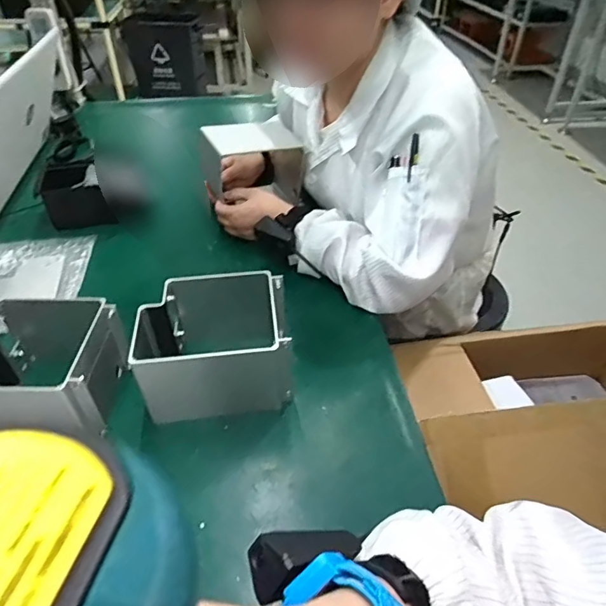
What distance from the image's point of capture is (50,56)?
38.68 inches

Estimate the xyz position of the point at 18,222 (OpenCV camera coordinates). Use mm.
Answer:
(-485, -137, 804)

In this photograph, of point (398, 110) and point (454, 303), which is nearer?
point (398, 110)

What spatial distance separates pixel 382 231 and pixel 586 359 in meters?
0.518

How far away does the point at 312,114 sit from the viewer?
75.4cm

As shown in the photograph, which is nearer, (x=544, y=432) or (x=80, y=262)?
(x=544, y=432)

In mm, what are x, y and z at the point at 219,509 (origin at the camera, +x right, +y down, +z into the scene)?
(-81, 200, 458)

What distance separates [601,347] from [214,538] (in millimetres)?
736

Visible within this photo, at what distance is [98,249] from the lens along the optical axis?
770mm

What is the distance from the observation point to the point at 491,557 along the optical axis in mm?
321

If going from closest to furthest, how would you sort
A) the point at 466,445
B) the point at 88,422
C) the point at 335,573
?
the point at 335,573 < the point at 88,422 < the point at 466,445

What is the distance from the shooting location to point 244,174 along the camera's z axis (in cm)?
86.4

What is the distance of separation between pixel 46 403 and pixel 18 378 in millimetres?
143

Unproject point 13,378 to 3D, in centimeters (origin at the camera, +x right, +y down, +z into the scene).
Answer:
(-33.5, 8.7, 54.6)

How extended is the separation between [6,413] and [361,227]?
1.567ft

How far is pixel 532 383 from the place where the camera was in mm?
877

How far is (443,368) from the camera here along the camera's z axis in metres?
0.707

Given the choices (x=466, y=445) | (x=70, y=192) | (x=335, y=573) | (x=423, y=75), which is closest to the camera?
(x=335, y=573)

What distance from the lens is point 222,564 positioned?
0.416 metres

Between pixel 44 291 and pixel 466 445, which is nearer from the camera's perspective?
pixel 466 445

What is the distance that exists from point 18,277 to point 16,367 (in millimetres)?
208

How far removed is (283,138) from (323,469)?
584mm

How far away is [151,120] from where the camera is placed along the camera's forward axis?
1295 millimetres
